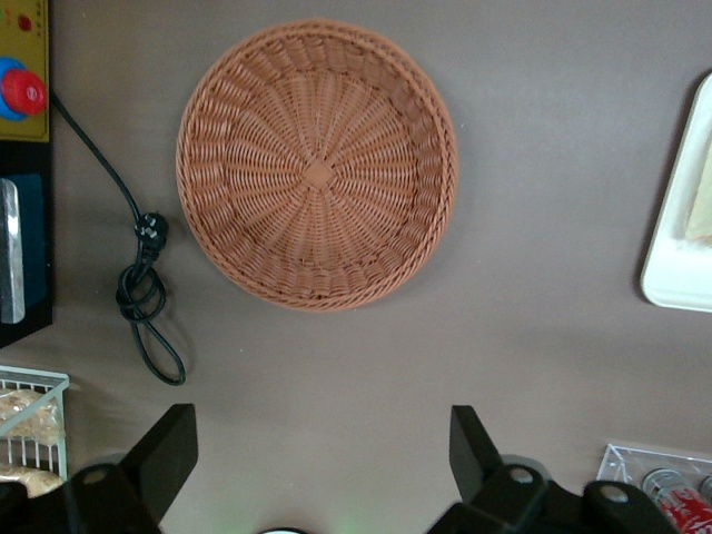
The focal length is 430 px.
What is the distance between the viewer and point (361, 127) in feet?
1.541

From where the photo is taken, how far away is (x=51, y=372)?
58.1 centimetres

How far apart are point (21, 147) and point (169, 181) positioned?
0.146 metres

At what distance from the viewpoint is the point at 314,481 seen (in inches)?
23.86

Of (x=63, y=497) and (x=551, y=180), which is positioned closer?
(x=63, y=497)

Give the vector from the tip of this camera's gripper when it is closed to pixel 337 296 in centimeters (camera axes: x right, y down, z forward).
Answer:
(-1.2, -2.6, 31.9)

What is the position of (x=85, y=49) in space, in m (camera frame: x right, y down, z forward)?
(-0.305, -0.248, 0.477)

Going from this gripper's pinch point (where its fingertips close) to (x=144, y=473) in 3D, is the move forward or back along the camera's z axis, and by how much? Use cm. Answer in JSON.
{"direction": "back", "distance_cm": 5.1}

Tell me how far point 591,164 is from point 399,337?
0.299 metres

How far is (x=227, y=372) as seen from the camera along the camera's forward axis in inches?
22.42

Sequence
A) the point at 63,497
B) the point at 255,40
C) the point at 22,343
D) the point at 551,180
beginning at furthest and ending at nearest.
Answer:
the point at 22,343, the point at 551,180, the point at 255,40, the point at 63,497

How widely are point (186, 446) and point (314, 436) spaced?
477 millimetres

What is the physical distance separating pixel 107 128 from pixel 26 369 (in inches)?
13.67

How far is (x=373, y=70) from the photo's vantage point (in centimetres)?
43.8

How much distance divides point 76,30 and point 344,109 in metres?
0.309

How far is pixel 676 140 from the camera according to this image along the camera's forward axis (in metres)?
0.471

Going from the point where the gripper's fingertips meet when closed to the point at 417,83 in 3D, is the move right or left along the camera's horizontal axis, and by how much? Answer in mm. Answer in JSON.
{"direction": "right", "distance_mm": 69}

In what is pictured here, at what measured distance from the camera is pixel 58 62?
1.581ft

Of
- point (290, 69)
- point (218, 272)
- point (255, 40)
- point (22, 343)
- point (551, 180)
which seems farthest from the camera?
point (22, 343)

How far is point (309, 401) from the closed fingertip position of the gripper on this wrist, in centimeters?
43.1

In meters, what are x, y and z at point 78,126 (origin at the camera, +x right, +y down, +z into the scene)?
(-0.326, -0.170, 0.497)

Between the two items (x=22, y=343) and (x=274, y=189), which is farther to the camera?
(x=22, y=343)

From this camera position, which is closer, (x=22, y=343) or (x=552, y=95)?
(x=552, y=95)

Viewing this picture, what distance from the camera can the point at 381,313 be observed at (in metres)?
0.538

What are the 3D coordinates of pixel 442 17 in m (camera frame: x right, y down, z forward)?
(0.088, -0.270, 0.453)

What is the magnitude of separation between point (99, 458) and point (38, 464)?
76 mm

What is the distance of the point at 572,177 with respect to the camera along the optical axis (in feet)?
1.594
